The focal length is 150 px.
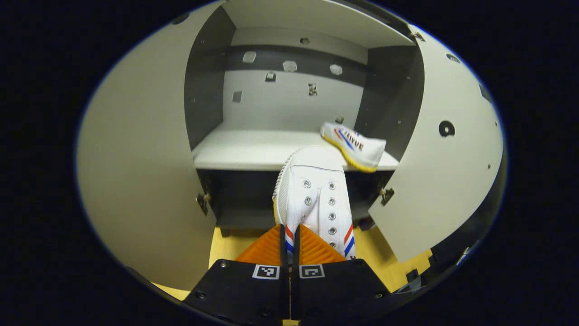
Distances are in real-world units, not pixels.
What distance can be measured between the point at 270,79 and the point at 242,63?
0.065 meters

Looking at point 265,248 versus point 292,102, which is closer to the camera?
point 265,248

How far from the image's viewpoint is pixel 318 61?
0.195 meters

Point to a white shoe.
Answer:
[314, 190]

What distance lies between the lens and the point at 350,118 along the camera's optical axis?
282mm

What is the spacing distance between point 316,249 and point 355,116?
29.7cm

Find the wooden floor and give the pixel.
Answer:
[384,253]

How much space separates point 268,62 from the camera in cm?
19.0

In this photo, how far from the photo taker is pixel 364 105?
10.19 inches

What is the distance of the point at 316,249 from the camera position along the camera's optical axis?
92 millimetres

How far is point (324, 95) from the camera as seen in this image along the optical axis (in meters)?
0.245

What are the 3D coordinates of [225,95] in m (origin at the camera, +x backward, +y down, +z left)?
(-0.220, -0.145, 0.119)

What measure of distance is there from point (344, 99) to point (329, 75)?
0.063 m

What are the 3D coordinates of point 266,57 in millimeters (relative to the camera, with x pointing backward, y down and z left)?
(-182, -212, 39)

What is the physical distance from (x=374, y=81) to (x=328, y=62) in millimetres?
112

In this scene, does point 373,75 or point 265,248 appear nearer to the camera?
point 265,248

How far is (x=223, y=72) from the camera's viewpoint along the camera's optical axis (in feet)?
0.616

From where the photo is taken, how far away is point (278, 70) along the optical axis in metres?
0.203
